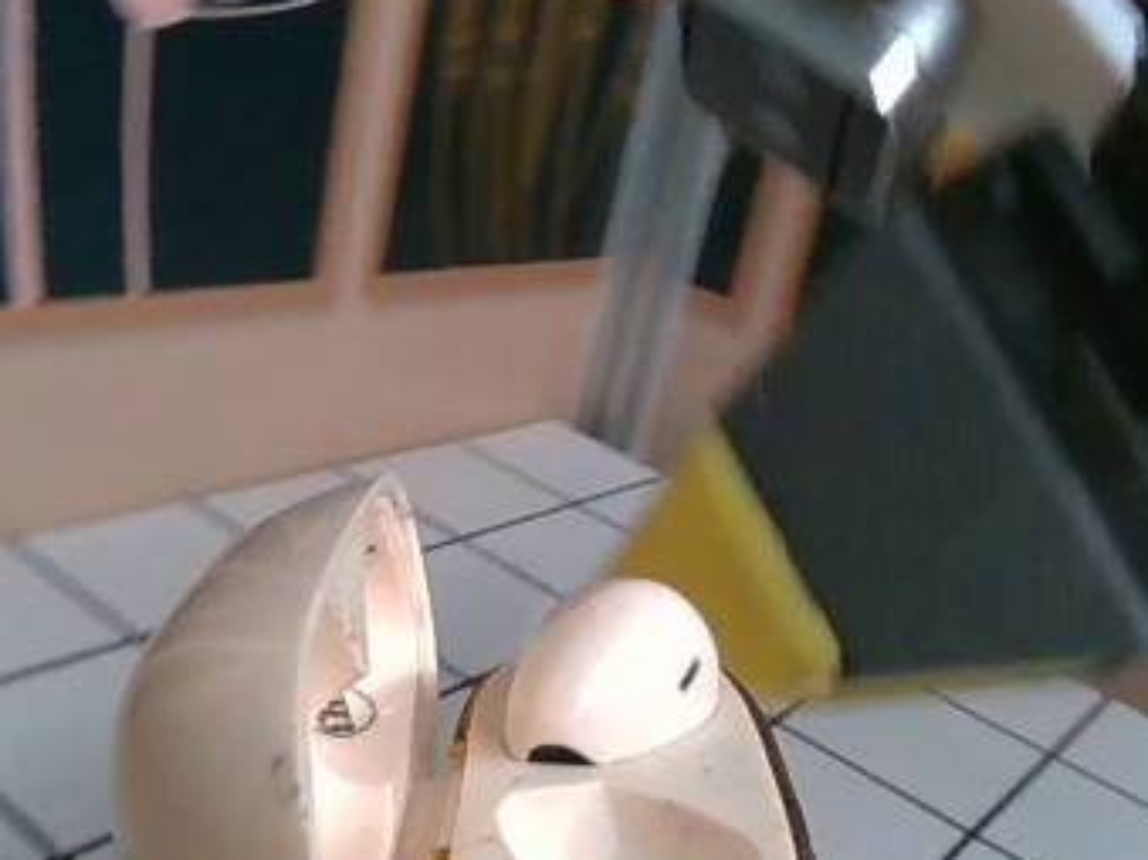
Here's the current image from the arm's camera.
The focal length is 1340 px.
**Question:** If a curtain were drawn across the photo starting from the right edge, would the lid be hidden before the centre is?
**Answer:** No

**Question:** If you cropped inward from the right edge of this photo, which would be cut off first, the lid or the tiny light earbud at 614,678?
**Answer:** The tiny light earbud

